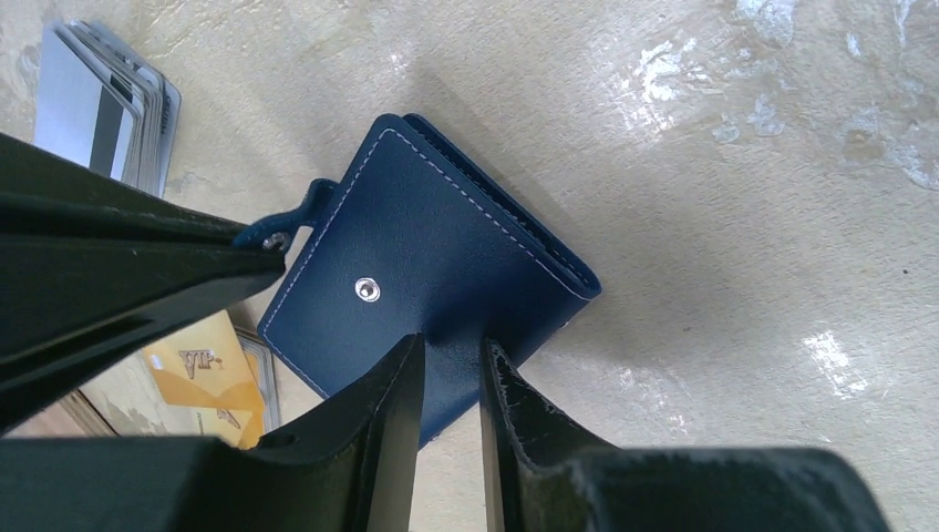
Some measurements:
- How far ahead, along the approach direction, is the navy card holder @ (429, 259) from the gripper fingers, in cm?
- 1.5 centimetres
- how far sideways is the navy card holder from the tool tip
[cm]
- Left 0.6 centimetres
